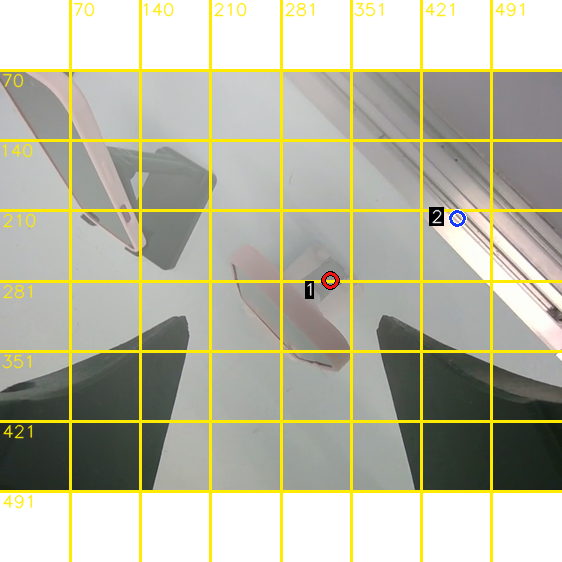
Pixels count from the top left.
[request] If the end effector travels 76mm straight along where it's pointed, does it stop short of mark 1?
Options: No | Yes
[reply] Yes
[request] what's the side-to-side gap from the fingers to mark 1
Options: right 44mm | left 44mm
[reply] right 44mm
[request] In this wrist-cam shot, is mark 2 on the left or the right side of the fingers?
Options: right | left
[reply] right
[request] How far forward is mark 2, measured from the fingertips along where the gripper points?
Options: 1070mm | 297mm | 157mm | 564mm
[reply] 157mm
